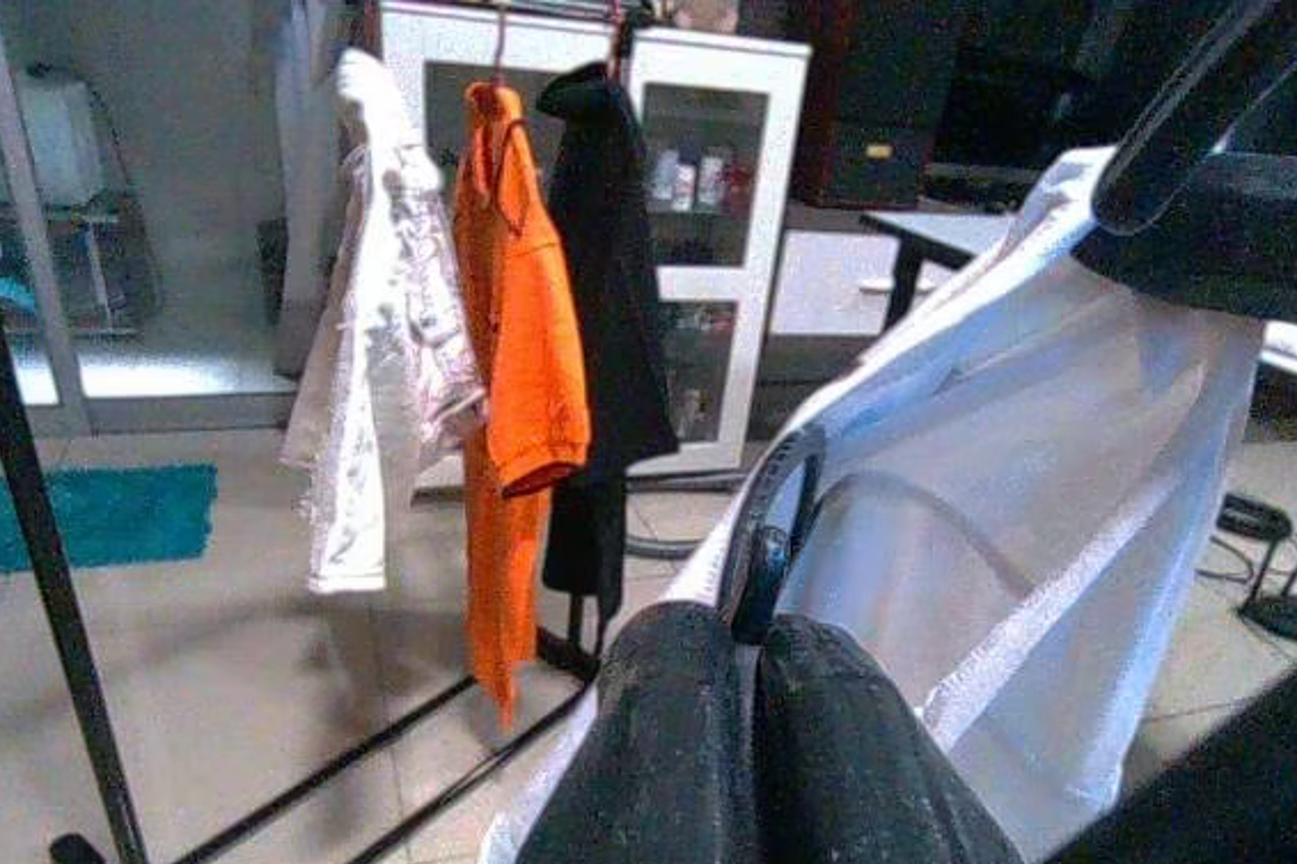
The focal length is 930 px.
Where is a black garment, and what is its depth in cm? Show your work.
Pixel: (599, 205)
Opposite edges: (604, 67), (612, 615)
Span in pixels = sqrt((612 - 604)**2 + (615 - 67)**2) = 548 px
Real span ~ 62.2 cm
Depth = focal length * real span / span in pixels = 930 * 62.2 / 548 = 105.6 cm
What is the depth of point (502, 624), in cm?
105.1
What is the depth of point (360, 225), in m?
0.771
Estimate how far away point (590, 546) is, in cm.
112.3
